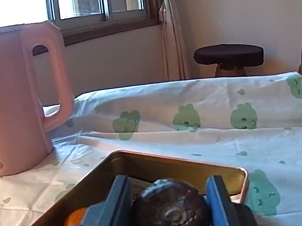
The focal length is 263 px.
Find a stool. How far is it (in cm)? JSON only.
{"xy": [228, 57], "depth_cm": 197.8}
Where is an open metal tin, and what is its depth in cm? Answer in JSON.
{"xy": [176, 164], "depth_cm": 26.1}
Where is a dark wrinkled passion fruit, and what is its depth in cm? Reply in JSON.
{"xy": [170, 220], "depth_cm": 10.1}
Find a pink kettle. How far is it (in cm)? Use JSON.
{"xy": [9, 97], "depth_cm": 31.6}
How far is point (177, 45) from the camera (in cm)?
232.5
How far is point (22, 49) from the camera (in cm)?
31.8
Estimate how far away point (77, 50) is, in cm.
142.1
